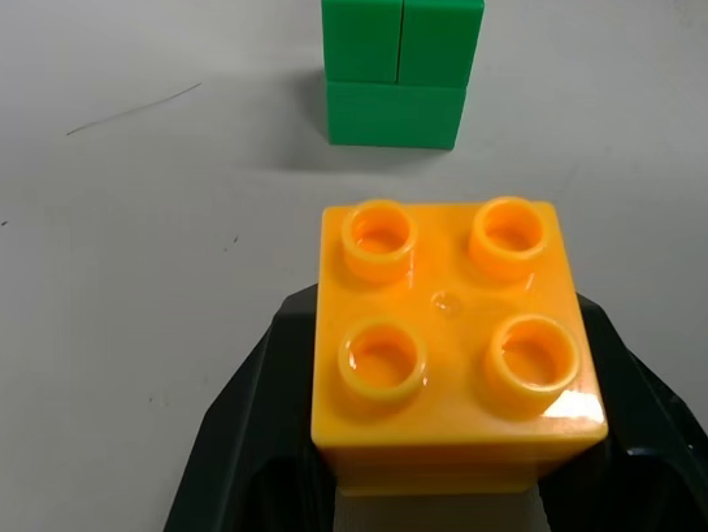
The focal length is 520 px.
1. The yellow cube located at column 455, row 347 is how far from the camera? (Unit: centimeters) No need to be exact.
6 cm
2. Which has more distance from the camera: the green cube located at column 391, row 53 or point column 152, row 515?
the green cube located at column 391, row 53
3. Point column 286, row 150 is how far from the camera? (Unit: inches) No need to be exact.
5 in
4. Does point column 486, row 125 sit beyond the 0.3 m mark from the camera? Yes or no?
no
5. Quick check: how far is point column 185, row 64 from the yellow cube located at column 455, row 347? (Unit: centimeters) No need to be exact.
12 cm
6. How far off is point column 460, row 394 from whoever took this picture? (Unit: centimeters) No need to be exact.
6 cm
